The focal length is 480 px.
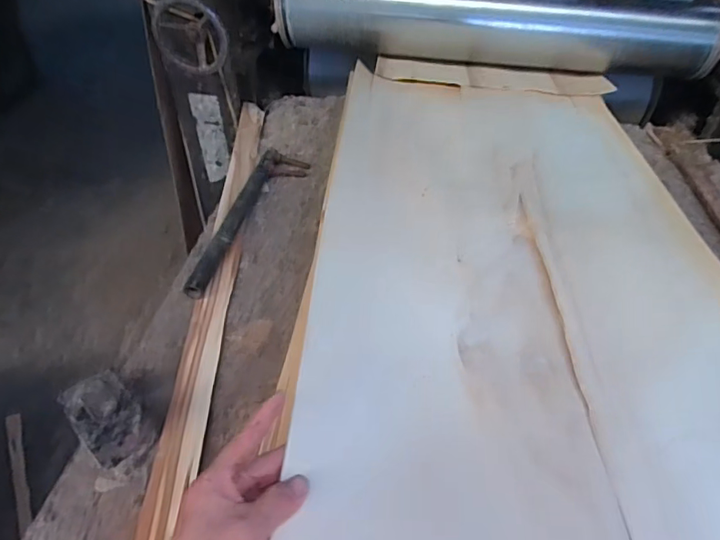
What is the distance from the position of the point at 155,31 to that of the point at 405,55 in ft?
1.902

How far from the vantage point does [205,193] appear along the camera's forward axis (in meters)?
1.431

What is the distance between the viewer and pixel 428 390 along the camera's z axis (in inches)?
18.96

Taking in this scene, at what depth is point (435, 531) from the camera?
1.218 feet

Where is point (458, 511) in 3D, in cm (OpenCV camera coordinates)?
(8.4, 20.5, 39.0)

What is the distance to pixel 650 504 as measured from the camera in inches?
17.38

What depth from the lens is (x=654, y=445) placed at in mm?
487

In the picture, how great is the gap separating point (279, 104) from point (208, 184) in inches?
12.13

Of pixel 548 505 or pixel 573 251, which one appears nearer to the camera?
pixel 548 505

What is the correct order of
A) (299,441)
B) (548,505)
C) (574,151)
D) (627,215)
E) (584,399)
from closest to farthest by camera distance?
(299,441)
(548,505)
(584,399)
(627,215)
(574,151)

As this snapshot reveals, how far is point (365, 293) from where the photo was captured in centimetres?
56.8

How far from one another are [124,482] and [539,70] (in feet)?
4.199

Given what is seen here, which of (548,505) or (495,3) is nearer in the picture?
(548,505)

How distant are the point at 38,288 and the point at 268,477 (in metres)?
1.899

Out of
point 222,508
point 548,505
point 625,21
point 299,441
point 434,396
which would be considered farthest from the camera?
point 625,21

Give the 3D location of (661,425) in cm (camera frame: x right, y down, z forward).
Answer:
(34.1, 17.6, 50.4)

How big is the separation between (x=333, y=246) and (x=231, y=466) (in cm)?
33.5

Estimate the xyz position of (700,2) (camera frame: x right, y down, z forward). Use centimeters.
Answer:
(80.6, -63.0, 108.2)

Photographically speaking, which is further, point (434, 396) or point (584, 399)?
point (584, 399)

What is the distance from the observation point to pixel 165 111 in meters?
1.307

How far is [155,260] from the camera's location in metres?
1.885

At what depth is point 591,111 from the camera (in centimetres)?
110.1

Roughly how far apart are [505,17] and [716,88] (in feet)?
2.113
